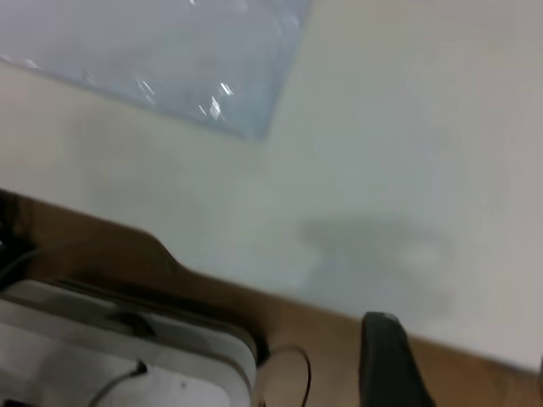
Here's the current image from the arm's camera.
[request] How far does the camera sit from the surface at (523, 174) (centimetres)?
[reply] around 50.3cm
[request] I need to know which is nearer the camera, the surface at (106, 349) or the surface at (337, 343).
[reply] the surface at (106, 349)
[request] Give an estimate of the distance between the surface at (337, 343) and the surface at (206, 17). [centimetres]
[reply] around 112.2cm
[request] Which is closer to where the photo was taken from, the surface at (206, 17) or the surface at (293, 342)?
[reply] the surface at (206, 17)
